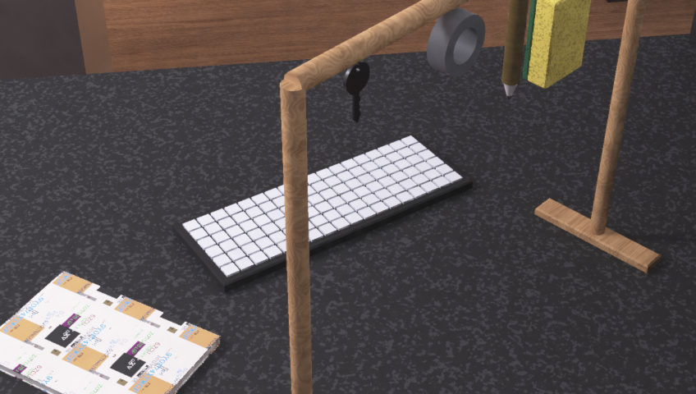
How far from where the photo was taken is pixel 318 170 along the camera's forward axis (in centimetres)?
148.5

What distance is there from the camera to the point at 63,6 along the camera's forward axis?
2.043 metres

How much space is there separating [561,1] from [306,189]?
13.72 inches

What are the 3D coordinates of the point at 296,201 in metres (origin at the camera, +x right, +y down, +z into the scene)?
(-0.040, 0.003, 0.893)

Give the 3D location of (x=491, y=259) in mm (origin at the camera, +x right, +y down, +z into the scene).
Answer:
(169, 74, 1369)

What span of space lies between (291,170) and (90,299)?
506 millimetres

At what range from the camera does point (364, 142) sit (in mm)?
1558

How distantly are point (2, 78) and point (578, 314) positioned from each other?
1256 mm

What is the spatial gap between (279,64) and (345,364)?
2.026ft

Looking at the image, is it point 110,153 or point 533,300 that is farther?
point 110,153

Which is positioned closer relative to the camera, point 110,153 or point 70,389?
point 70,389

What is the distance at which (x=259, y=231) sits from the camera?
4.537 feet

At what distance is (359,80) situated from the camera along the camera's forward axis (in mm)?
898

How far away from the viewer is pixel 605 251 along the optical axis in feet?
4.533

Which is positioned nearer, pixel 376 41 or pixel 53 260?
pixel 376 41

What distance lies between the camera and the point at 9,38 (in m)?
2.067

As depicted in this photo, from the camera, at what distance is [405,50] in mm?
3023
